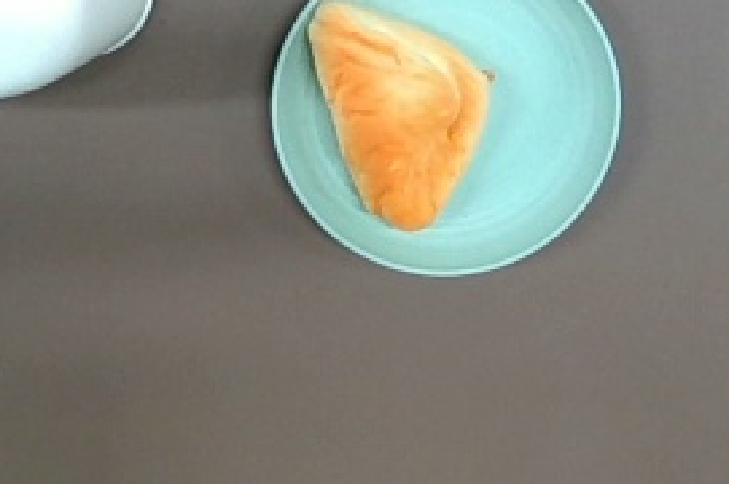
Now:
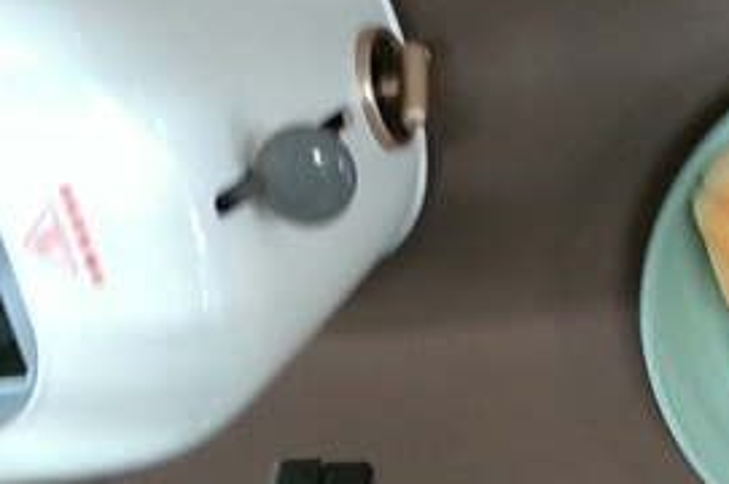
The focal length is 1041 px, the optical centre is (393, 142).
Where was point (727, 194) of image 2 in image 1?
[325, 18]
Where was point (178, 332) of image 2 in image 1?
[44, 12]
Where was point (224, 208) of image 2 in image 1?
out of view
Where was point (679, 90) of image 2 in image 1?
out of view
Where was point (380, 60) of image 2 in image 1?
out of view
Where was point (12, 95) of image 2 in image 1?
out of view
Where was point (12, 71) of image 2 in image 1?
out of view
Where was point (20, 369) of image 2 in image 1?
out of view
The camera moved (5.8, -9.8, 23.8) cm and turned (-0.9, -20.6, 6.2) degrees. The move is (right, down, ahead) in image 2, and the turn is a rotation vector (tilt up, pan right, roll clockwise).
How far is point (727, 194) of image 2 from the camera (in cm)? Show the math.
Match in image 1: (325, 18)
Lens distortion: small
Without the rotation = (325, 18) rotated by (0.9, 20.6, -6.2) degrees = (693, -17)
Parallax in y = -17 - 194 = -211 px
Pixels from centre = -17 - 142 = -159 px
Depth = (focal length * move down - pixels from centre * move ahead) / parallax = (1041 * (-9.8) - (-159) * 23.8) / (-211) = (-10201.8 - (-3784.2)) / (-211) = -6417.6 / (-211) = 30.4 cm
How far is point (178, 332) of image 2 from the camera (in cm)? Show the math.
Match in image 1: (44, 12)
Lens distortion: small
Without the rotation = (44, 12) rotated by (0.9, 20.6, -6.2) degrees = (418, 19)
Parallax in y = 19 - 332 = -313 px
Pixels from centre = 19 - 142 = -123 px
Depth = (focal length * move down - pixels from centre * move ahead) / parallax = (1041 * (-9.8) - (-123) * 23.8) / (-313) = (-10201.8 - (-2927.4)) / (-313) = -7274.4 / (-313) = 23.2 cm
